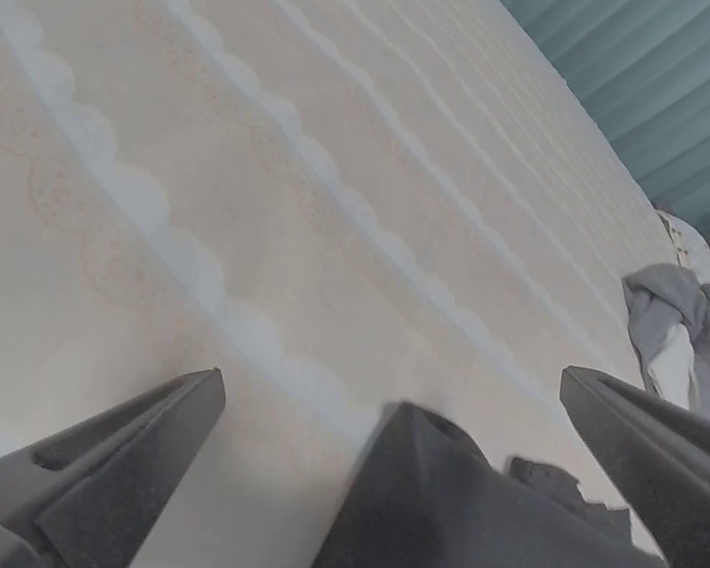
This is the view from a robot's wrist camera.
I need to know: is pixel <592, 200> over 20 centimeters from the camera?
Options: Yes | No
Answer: Yes
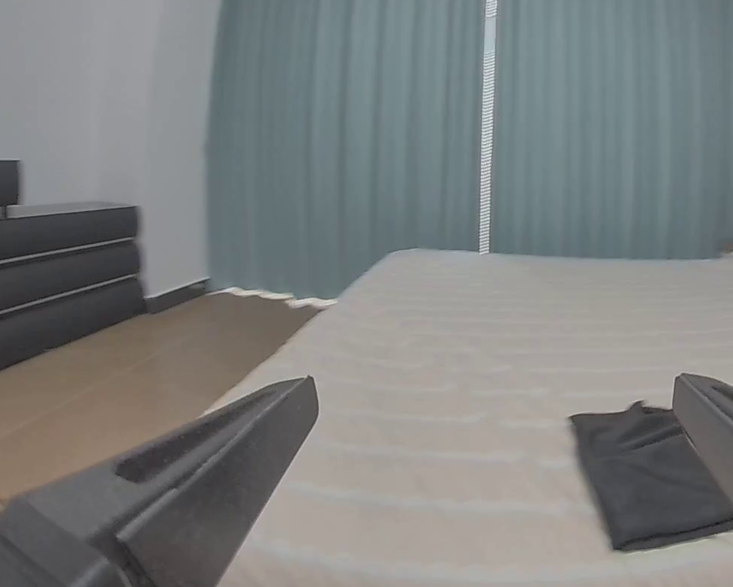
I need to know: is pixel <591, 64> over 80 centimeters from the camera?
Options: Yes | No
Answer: Yes
